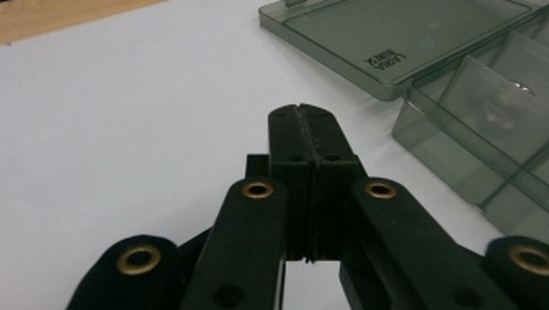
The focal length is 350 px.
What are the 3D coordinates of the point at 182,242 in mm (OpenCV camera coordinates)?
(-43, 41, 166)

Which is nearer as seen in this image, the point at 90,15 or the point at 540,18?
the point at 540,18

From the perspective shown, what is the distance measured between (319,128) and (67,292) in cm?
13.0

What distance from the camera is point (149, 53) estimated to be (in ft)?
0.82

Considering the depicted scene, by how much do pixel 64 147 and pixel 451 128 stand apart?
0.672ft

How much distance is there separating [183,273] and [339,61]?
0.619 ft

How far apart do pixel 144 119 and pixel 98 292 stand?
0.560ft

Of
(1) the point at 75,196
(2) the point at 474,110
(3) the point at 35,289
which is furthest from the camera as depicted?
(2) the point at 474,110

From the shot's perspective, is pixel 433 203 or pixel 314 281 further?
pixel 433 203

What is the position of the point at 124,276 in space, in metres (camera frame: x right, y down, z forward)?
(-0.024, 0.020, 0.057)

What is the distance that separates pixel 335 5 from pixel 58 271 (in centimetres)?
27.1

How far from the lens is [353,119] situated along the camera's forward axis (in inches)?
8.71

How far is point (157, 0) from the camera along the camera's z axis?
1.050ft

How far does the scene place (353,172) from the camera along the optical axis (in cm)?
8.4

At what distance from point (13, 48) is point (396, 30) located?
0.28 metres

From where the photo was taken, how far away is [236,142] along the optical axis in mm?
205

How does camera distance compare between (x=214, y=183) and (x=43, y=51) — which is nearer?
(x=214, y=183)

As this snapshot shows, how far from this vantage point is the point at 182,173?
19.0cm

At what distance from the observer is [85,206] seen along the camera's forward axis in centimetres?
17.4

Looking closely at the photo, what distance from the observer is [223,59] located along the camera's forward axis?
24.9cm

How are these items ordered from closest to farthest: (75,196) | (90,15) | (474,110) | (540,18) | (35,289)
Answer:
(35,289) → (75,196) → (474,110) → (540,18) → (90,15)

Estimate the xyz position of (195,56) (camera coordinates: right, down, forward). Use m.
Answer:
(-0.056, -0.070, 0.250)

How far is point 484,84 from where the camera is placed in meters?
0.20
